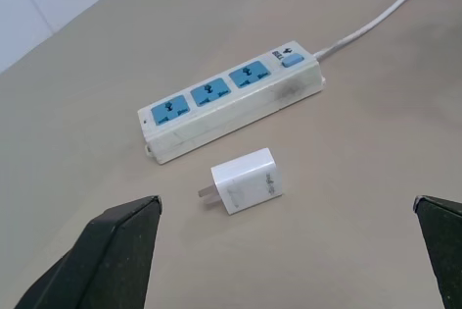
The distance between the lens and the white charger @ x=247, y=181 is 0.29 meters.
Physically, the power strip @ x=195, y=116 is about 0.18 meters in length.
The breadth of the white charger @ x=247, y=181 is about 0.04 meters.
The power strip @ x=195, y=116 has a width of 0.06 meters.
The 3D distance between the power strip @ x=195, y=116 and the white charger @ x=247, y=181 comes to 0.10 meters.
